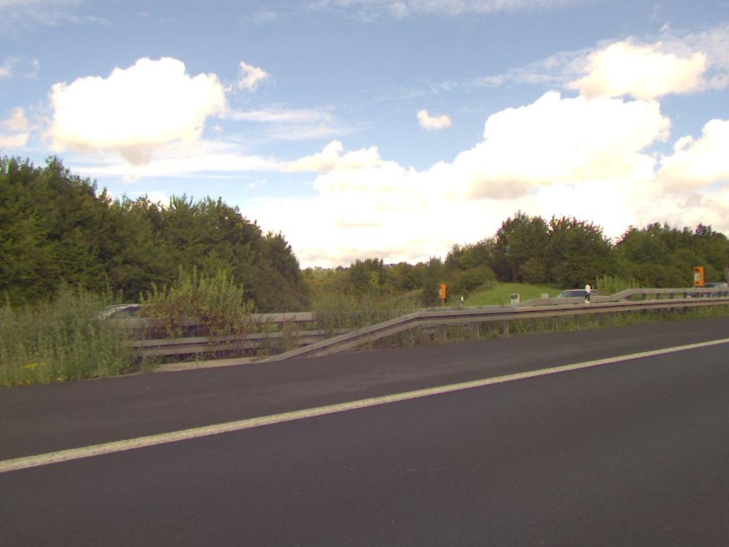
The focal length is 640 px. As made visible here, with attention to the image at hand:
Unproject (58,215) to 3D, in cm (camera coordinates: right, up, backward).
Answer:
(-2263, 417, -4490)

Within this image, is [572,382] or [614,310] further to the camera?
[614,310]

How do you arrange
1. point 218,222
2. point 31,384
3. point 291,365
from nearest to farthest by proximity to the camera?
point 31,384
point 291,365
point 218,222

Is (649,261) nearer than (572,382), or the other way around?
(572,382)

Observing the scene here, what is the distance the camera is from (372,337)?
524 inches

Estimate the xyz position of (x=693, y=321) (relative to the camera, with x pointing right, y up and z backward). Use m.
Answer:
(10.51, -1.51, -21.92)

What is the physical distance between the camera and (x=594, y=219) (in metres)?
75.9

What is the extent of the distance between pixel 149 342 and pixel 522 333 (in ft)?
33.3

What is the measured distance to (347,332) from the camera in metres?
13.2

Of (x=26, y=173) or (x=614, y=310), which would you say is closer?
(x=614, y=310)

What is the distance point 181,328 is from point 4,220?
36.3m

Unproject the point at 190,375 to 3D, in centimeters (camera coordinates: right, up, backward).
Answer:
(-249, -140, -885)

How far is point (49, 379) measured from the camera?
878 cm

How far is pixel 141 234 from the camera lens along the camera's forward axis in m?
48.4

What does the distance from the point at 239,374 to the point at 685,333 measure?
13.1 m

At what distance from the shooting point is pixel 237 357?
38.3 feet

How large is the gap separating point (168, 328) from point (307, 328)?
3.65 meters

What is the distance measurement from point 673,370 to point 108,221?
46.1 meters

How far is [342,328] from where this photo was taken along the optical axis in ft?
51.6

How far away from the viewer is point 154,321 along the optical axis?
12.2 m

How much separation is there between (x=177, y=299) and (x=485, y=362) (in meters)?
5.97

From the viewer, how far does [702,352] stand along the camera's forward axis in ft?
43.5

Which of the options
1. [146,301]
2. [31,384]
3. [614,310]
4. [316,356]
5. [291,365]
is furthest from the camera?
[614,310]
